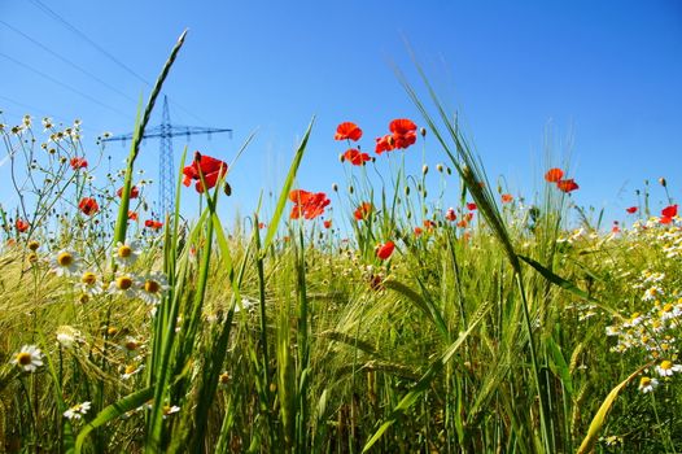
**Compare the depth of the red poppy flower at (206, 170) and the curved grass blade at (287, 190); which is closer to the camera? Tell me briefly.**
That would be the curved grass blade.

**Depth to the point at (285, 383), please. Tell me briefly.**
The depth is 92.5 centimeters.

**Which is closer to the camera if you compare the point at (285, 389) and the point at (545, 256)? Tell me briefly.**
Should be the point at (285, 389).

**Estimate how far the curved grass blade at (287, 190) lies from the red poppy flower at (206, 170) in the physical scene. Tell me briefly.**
Close to 42.4 centimeters.

